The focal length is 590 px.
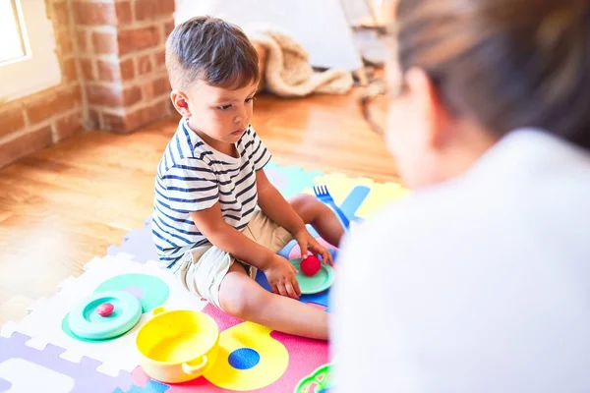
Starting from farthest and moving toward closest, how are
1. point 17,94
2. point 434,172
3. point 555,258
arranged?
point 17,94 → point 434,172 → point 555,258

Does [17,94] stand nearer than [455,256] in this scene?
No

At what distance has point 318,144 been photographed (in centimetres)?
185

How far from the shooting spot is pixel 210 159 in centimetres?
104

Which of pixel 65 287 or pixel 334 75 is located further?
pixel 334 75

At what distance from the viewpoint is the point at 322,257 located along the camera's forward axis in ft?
4.00

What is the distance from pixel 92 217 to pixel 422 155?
108cm

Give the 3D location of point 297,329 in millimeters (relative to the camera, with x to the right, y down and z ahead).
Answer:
(4, 228, 1001)

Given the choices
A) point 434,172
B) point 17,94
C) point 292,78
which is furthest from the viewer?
point 292,78

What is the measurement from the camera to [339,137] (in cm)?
192

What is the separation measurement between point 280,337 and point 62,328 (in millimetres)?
385

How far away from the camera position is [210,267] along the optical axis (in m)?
1.05

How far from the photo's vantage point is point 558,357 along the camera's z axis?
0.39 metres

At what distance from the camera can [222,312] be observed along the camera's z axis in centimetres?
108

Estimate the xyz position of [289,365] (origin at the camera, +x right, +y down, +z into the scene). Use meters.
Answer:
(-0.01, 0.28, 0.96)

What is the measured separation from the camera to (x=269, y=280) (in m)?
1.07

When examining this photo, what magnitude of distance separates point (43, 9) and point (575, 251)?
171cm

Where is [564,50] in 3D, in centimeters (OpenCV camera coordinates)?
(17, -9, 37)

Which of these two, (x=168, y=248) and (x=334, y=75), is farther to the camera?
(x=334, y=75)

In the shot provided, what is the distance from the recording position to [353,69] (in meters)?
2.50

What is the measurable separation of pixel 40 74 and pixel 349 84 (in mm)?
1178

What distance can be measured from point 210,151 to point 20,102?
915mm

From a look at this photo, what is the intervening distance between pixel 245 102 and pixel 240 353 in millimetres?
433
